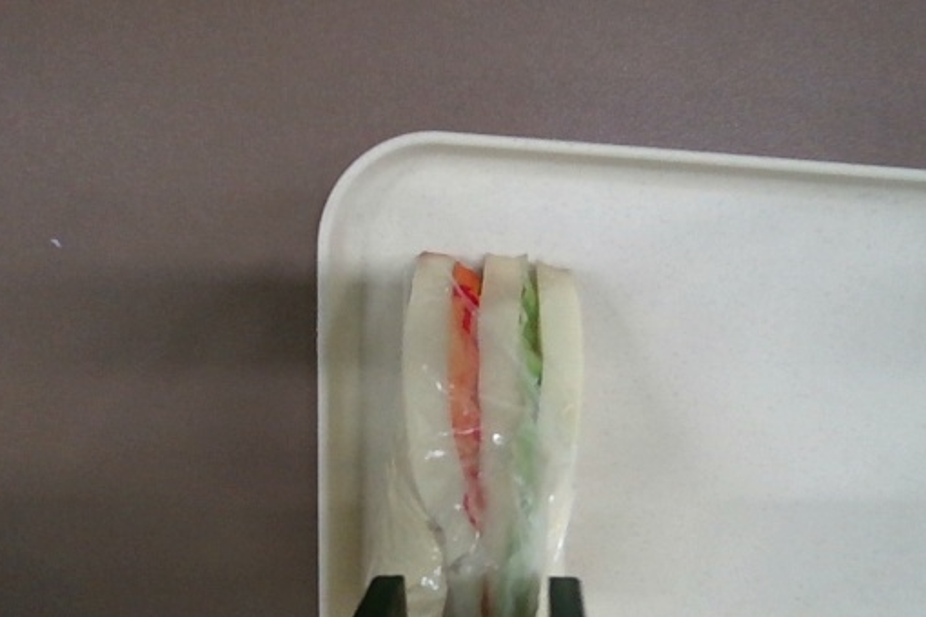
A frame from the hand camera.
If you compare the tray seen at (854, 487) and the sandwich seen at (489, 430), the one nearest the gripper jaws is the sandwich.
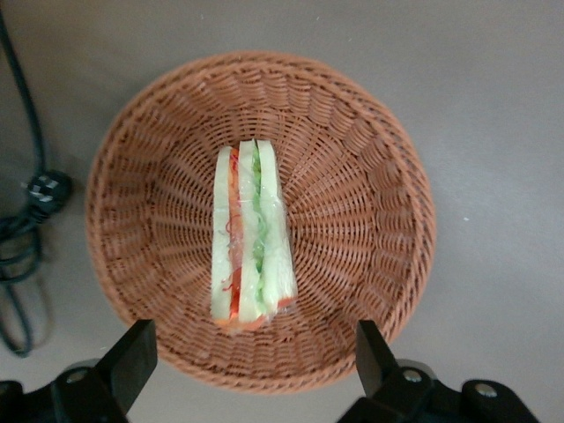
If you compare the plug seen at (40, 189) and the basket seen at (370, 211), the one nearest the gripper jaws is the basket.
